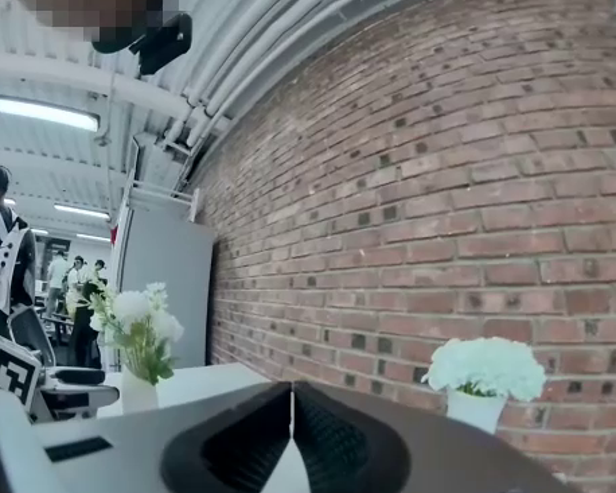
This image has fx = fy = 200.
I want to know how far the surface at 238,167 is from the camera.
approx. 130.5 centimetres
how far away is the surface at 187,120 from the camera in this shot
approx. 147.6 centimetres
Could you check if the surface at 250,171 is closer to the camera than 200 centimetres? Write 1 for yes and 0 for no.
1
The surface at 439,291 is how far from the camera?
approx. 41.2 centimetres
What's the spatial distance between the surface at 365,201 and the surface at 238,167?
approx. 102.6 centimetres
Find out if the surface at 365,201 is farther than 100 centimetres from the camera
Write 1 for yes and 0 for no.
0
